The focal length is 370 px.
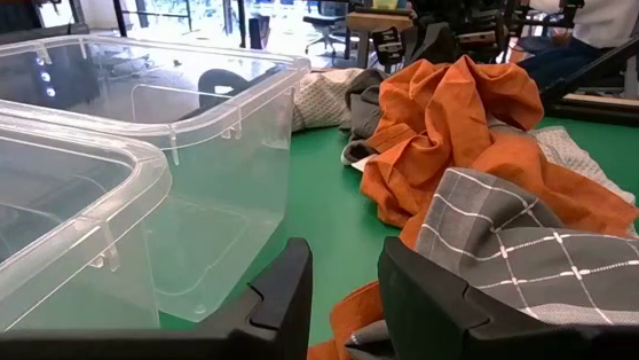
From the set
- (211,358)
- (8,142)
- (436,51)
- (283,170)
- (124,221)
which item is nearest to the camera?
(211,358)

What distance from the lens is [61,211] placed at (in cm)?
18.7

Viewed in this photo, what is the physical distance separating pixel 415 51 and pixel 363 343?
0.43 metres

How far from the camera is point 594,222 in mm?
309

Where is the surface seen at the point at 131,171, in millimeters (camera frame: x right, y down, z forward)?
(-77, -3, 148)

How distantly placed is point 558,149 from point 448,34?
7.88 inches

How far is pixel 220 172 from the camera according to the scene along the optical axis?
0.22 meters

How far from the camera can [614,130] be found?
0.62 m

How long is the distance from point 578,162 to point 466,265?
0.28 metres

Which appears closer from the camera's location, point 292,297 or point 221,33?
point 292,297

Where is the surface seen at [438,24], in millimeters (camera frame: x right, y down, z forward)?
(157, -206, 502)

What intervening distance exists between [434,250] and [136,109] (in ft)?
1.03

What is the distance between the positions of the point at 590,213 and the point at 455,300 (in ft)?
1.06

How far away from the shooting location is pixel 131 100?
370mm

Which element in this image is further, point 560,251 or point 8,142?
point 560,251

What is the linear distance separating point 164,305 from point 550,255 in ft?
0.84

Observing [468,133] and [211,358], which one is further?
[468,133]

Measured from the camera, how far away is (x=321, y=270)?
30.7 centimetres

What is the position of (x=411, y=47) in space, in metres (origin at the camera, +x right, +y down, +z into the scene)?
(0.128, -0.183, 0.524)

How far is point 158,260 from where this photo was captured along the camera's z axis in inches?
8.45

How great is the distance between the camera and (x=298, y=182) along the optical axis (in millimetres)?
432

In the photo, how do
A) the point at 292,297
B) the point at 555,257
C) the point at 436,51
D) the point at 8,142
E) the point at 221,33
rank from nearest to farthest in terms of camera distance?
the point at 292,297 < the point at 8,142 < the point at 555,257 < the point at 436,51 < the point at 221,33

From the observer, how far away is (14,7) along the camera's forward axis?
119.56 inches
